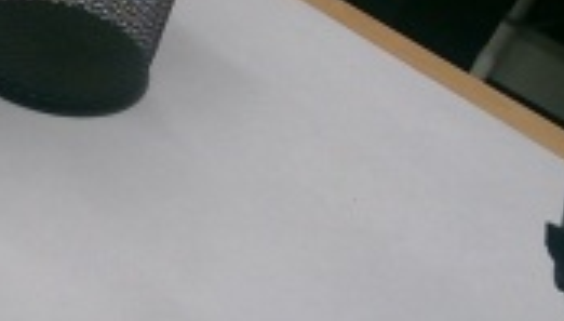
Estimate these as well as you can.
How far is pixel (x=296, y=209) from where the picture was taken in mm? Roughly is fine.
274
How far is pixel (x=338, y=196) from where the picture was taken in mm? Roughly is fine.
294
How far is pixel (x=247, y=14) from where the picture was taken in mm? Roughly is fine.
405
How far is pixel (x=189, y=170) from where the picture was taken in mm? Roughly is fine.
266
